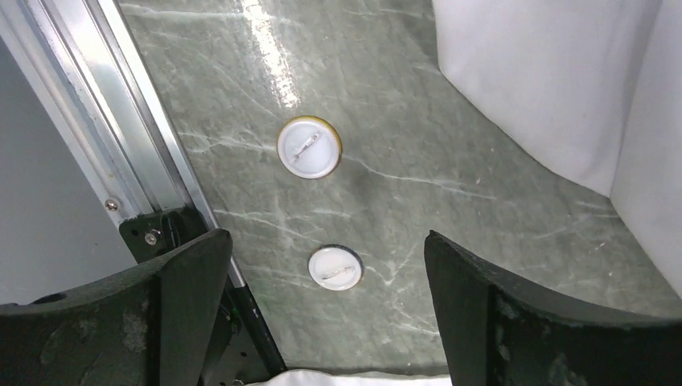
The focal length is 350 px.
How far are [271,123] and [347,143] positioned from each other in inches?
2.03

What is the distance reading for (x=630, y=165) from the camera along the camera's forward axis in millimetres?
204

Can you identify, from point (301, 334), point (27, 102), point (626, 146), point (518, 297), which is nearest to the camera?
point (518, 297)

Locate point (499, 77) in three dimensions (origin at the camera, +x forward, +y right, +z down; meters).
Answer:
(0.190, 0.088, -0.065)

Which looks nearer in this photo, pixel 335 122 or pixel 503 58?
pixel 503 58

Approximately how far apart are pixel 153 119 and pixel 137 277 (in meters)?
0.181

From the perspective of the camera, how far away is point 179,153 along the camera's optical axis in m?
0.246

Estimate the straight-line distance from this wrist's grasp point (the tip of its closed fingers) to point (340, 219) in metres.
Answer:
0.103

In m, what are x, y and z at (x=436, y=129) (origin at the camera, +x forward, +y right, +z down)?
(0.215, 0.060, -0.040)

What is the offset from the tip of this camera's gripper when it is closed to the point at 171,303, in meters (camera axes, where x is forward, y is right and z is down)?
(-0.052, -0.041, 0.013)

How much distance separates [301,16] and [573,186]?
0.196 m

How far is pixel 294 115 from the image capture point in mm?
224

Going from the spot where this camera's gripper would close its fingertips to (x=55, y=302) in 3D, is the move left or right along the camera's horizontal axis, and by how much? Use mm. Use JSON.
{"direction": "left", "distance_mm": 54}

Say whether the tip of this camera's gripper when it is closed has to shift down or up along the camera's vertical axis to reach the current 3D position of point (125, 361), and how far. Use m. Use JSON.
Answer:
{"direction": "down", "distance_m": 0.020}

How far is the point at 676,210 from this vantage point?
19.1 centimetres

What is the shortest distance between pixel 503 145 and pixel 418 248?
0.091 m

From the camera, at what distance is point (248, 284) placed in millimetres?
293

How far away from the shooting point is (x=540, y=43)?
183 millimetres

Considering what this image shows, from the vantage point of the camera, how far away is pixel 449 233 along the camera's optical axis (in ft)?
0.802

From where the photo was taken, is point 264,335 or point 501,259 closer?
point 501,259

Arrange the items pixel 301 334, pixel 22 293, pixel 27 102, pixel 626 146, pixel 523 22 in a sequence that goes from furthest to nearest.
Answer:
pixel 22 293, pixel 301 334, pixel 27 102, pixel 626 146, pixel 523 22

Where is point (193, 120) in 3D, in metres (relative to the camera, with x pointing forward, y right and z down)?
(0.236, -0.100, -0.051)

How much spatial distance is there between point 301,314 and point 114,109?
0.695 ft

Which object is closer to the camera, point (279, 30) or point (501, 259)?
point (279, 30)

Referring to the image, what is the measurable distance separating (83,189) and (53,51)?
0.101 m

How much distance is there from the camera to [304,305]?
29.5 cm

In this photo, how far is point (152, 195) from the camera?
0.865 feet
